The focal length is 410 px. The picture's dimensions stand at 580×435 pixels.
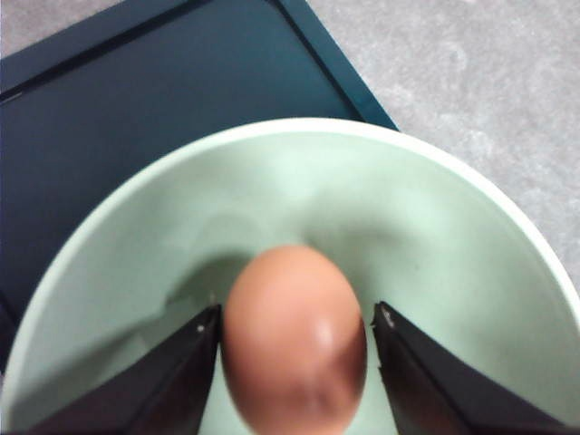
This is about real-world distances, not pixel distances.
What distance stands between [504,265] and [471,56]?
0.381 ft

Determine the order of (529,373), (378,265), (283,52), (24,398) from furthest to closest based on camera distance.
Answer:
(283,52)
(378,265)
(529,373)
(24,398)

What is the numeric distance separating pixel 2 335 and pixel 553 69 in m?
0.25

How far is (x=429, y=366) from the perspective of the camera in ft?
0.29

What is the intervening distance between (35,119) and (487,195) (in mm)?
156

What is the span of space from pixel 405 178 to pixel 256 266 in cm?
4.8

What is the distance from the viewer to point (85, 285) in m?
0.10

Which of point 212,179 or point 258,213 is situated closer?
point 212,179

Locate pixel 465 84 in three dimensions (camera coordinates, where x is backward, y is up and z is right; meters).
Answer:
(-0.184, 0.059, 0.073)

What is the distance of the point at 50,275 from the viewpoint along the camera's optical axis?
9.1 centimetres

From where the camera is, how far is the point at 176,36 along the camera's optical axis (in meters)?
0.17

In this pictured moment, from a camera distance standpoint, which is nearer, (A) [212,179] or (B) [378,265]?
(A) [212,179]

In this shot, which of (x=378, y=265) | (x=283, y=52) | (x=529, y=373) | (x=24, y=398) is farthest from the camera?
(x=283, y=52)

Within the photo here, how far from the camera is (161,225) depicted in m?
0.11

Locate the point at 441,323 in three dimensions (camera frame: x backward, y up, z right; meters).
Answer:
(-0.134, -0.034, 0.045)

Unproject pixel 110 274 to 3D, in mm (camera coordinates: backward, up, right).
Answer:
(-103, -14, -48)

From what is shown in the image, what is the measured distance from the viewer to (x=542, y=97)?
0.616 feet

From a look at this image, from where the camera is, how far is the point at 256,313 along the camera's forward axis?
10.4cm

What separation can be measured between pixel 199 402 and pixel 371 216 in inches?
2.85

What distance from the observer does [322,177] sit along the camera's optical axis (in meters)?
0.12

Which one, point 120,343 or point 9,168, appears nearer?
point 120,343

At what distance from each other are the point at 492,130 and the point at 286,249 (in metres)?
0.12

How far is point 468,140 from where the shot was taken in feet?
0.58
